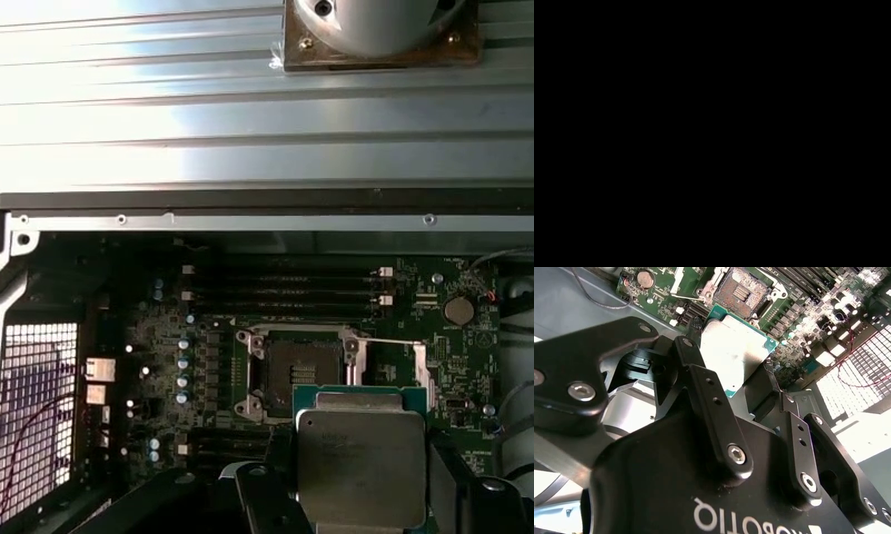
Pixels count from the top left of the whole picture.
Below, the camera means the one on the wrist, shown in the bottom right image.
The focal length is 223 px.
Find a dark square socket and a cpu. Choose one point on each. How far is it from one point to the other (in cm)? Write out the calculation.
Dark square socket: at (743, 286), depth ≈ 27.7 cm
Cpu: at (729, 349), depth ≈ 15.4 cm
Difference across the image ≈ 11.2 cm
Depth difference = 27.7 − 15.4 = 12.3 cm
Straight-line distance = √(difference across the image² + depth difference²) = √(11.2² + 12.3²) = 16.6 cm
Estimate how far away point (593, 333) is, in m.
0.09
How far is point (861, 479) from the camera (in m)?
0.10
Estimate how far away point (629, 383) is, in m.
0.12
